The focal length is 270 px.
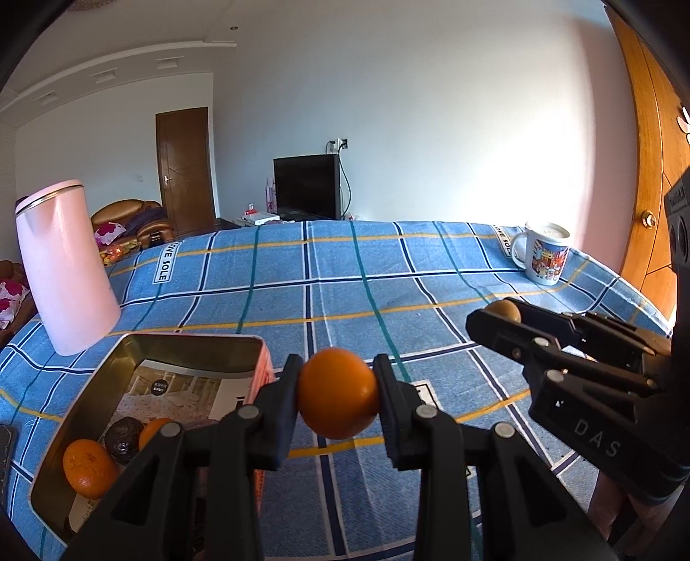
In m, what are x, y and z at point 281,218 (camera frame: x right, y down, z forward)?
(-0.454, -0.627, 2.052)

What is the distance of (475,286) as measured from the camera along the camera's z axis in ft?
1.17

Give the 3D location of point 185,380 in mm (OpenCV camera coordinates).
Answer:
(-137, 77, 200)

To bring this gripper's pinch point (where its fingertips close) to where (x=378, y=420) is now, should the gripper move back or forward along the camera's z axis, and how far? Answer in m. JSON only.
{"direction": "forward", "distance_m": 0.043}

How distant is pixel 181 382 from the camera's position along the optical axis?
19.8 centimetres

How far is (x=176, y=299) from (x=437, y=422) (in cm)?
36.6

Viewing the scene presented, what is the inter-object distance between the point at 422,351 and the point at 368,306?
9.5cm

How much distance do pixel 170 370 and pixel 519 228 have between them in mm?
653

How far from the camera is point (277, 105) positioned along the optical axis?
6.345 ft

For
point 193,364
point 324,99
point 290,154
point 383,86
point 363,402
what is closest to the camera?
point 363,402

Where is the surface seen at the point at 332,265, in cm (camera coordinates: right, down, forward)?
(-0.8, -4.3, 37.8)

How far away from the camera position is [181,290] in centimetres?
33.8

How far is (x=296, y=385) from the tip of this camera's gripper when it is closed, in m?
0.04

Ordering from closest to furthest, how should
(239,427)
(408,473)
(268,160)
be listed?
(239,427) → (408,473) → (268,160)

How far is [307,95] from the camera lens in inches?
63.92

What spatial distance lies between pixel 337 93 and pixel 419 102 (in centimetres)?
66.8

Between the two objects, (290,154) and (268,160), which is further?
(268,160)

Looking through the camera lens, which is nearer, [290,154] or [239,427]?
[239,427]

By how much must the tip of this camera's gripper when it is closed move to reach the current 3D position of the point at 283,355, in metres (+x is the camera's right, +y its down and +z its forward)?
(-0.050, 0.021, 0.106)

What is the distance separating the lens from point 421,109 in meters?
1.07

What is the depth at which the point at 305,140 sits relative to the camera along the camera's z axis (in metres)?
1.83

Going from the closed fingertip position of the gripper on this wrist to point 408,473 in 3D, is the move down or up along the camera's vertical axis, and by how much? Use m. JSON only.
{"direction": "down", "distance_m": 0.079}

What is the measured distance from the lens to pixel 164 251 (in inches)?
14.60

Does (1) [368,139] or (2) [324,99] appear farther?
(2) [324,99]

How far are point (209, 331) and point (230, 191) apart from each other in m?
3.73

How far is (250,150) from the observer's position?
2563 mm

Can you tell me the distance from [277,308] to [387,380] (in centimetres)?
23.7
